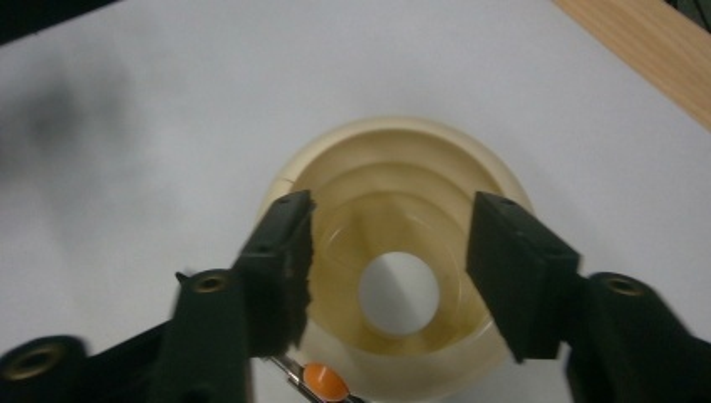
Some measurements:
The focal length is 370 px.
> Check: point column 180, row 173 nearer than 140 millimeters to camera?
no
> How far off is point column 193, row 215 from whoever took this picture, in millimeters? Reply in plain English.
Point column 193, row 215 sits about 234 millimeters away.
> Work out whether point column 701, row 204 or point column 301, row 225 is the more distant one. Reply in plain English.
Point column 701, row 204 is the farther one.
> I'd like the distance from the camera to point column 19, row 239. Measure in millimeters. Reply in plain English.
Around 234 millimeters.
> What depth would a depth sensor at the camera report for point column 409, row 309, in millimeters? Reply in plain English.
It's roughly 109 millimeters from the lens.
